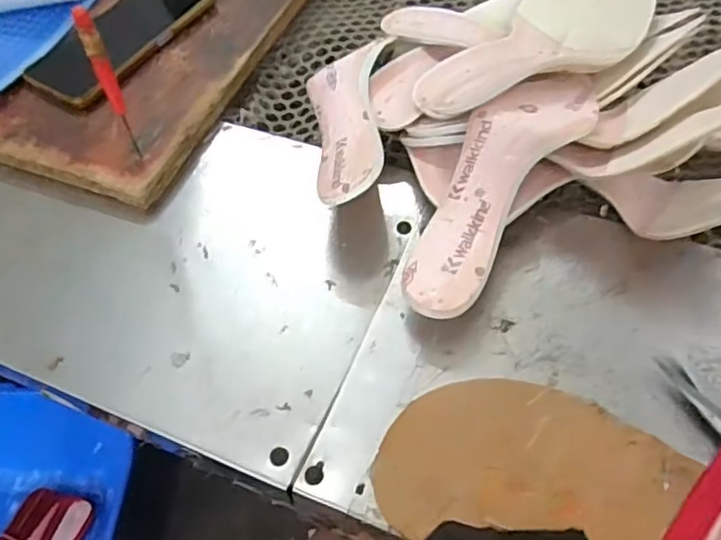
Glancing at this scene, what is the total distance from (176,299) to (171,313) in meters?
0.010

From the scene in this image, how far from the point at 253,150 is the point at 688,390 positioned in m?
0.334

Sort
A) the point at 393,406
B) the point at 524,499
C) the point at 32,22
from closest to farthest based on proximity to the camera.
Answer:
the point at 524,499 < the point at 393,406 < the point at 32,22

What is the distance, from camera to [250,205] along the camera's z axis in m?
0.449

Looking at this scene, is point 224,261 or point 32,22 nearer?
point 224,261

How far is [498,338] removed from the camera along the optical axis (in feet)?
1.232

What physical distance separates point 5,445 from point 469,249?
3.348 ft

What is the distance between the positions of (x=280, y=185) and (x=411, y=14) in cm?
19.2

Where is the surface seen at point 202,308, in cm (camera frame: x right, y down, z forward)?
(-10.2, 2.5, 40.5)

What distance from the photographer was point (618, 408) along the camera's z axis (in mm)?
345

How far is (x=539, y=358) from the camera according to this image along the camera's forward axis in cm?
36.8

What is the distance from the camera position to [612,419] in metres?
0.342

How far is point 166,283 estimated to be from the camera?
1.362ft

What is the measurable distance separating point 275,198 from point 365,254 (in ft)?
0.269

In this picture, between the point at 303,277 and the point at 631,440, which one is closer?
the point at 631,440

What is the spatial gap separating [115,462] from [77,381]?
73.5cm

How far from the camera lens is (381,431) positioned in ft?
1.154

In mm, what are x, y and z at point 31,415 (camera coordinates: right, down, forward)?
(-554, 246, 1055)

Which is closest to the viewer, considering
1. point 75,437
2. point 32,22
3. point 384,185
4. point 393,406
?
point 393,406

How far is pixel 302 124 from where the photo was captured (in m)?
0.520

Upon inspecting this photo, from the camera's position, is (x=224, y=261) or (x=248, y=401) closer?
(x=248, y=401)

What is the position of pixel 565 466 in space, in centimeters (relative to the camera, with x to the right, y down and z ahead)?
(10.8, 10.4, 33.0)

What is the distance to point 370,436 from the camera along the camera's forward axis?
35.1cm
